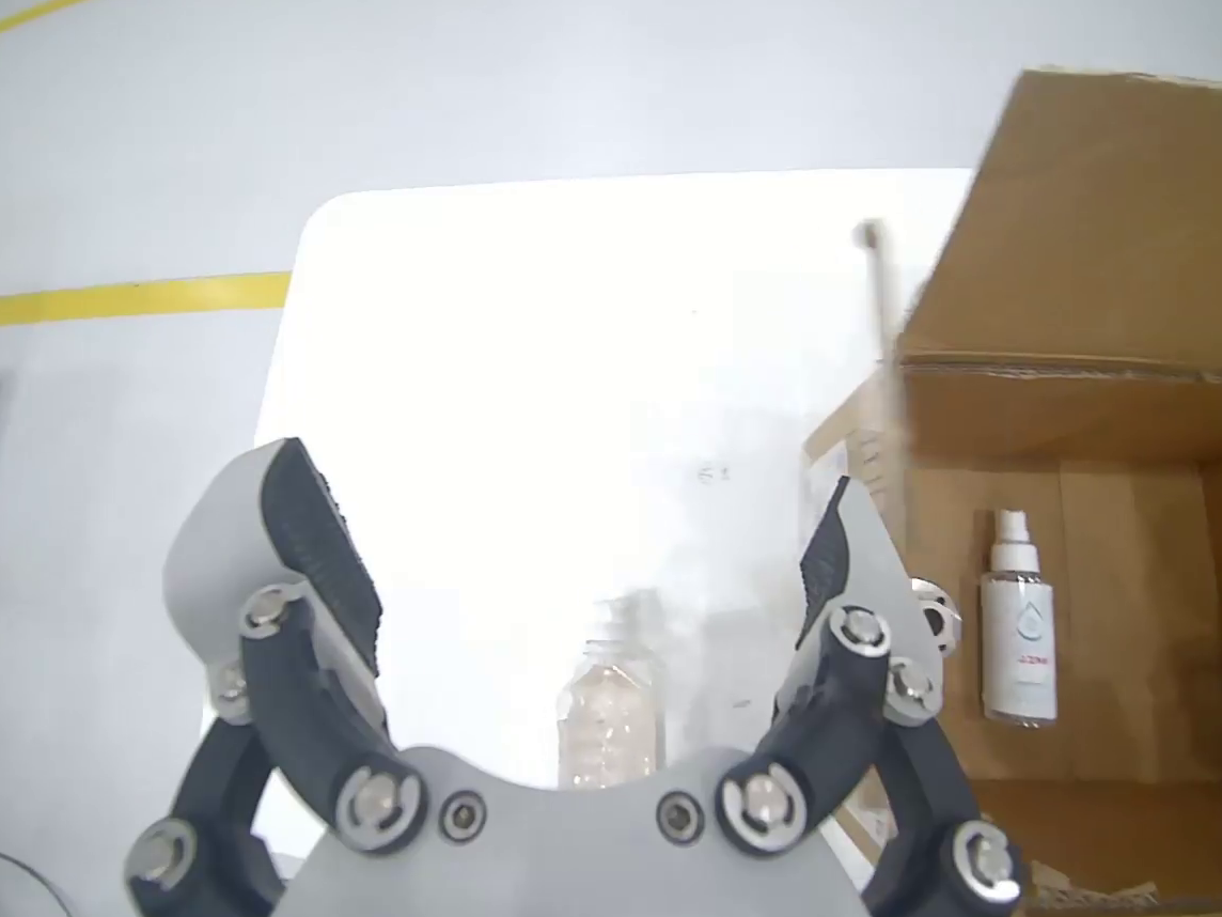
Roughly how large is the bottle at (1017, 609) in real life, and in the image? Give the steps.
True size ~ 14.1 cm
Opposite edges: (1016, 511), (1020, 724)
Size in the image = sqrt((1020 - 1016)**2 + (724 - 511)**2) = 213 px
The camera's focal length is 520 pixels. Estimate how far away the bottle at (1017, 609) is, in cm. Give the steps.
Depth = focal length * true size / size in the image = 520 * 14.1 / 213 = 34.4 cm
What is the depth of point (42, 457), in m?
1.237
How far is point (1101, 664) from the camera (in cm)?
33.2
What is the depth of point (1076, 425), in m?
0.306
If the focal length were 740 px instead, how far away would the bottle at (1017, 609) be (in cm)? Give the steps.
Depth = focal length * true size / size in the image = 740 * 14.1 / 213 = 49.0 cm
